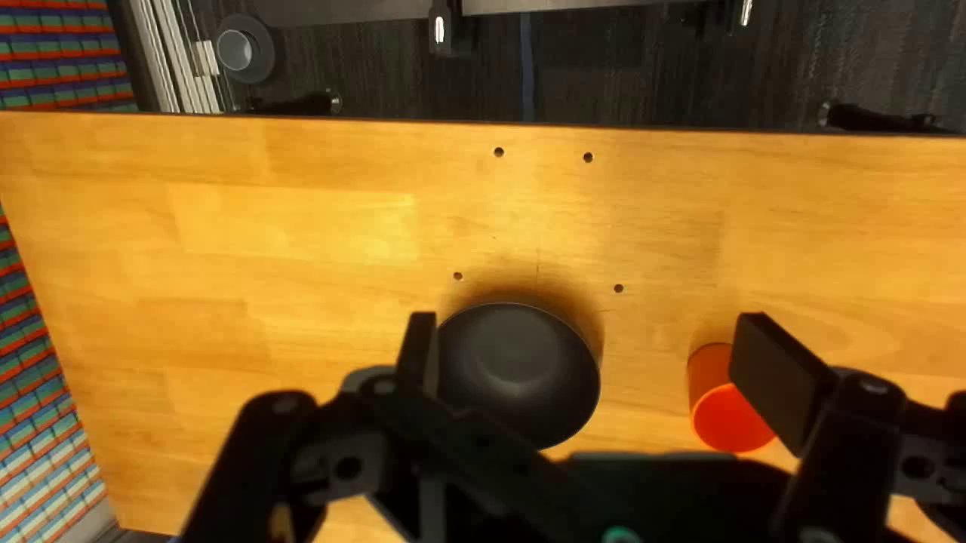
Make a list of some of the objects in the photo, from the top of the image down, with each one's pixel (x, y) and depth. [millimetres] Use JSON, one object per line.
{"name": "black bowl", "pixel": [522, 366], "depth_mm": 592}
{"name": "orange cup", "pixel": [721, 417], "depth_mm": 527}

